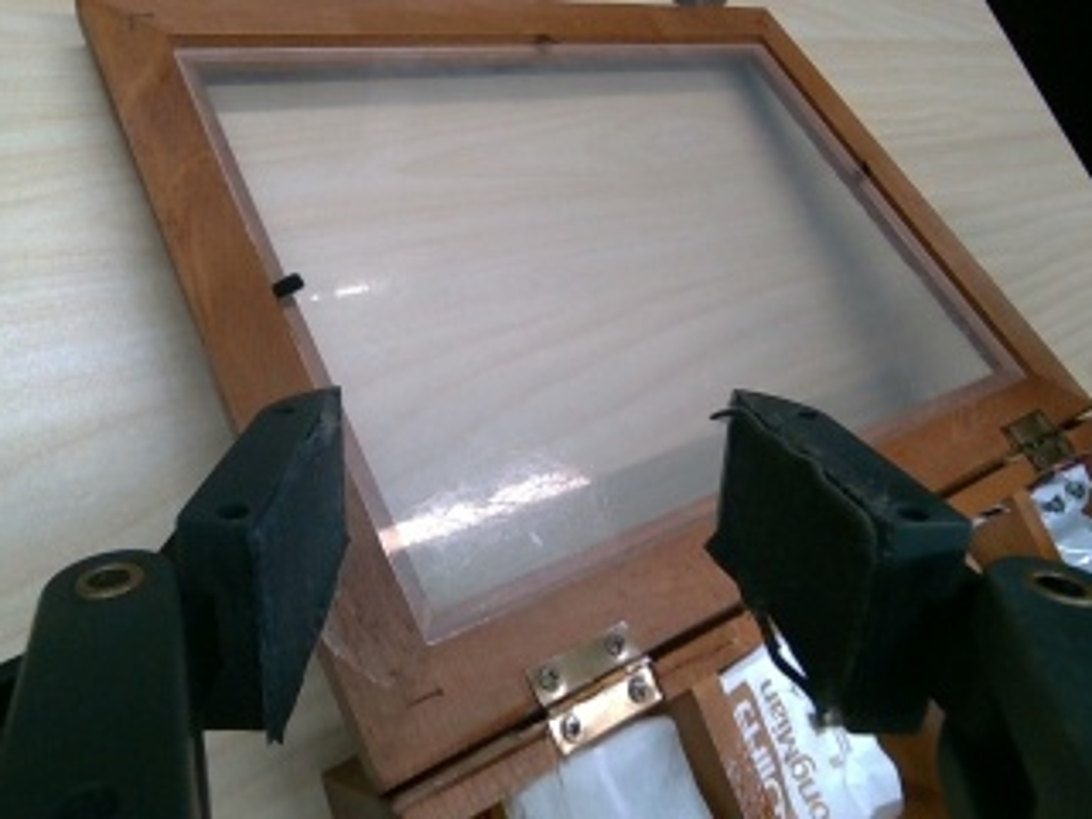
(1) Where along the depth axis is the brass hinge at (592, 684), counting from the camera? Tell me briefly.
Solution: The range from the camera to the brass hinge at (592, 684) is 136 mm.
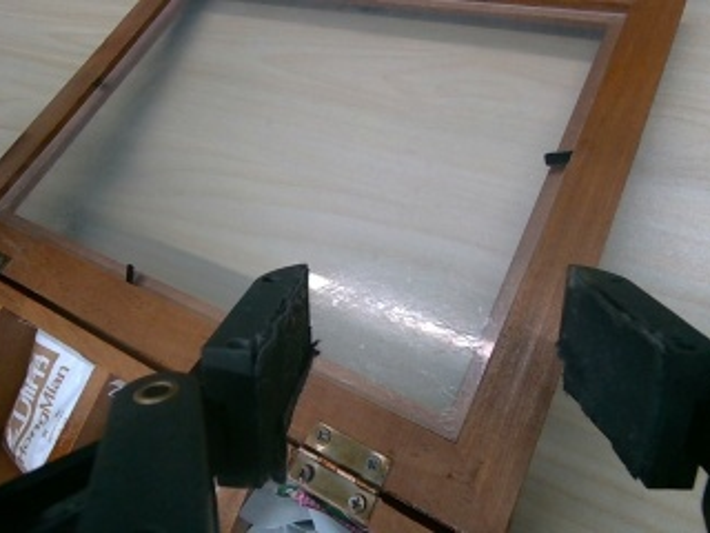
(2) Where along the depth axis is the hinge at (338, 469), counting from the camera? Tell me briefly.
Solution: The range from the camera to the hinge at (338, 469) is 122 mm.
